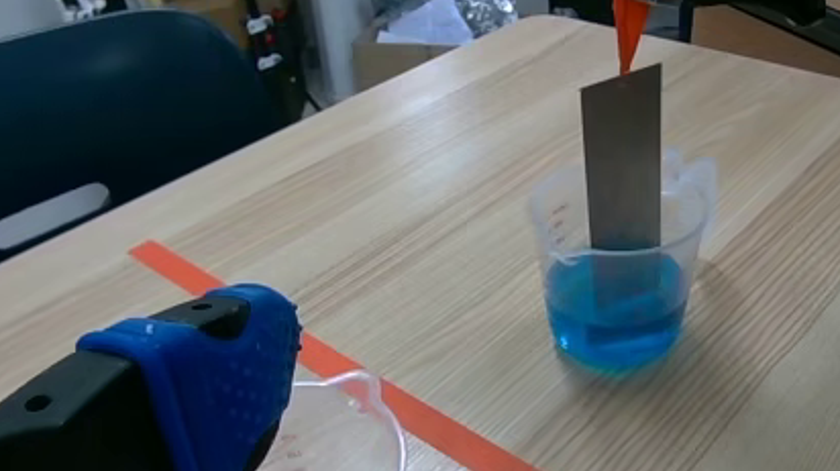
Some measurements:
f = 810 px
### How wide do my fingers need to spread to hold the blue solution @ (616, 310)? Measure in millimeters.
71 millimeters

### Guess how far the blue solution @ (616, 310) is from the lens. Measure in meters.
0.406 meters

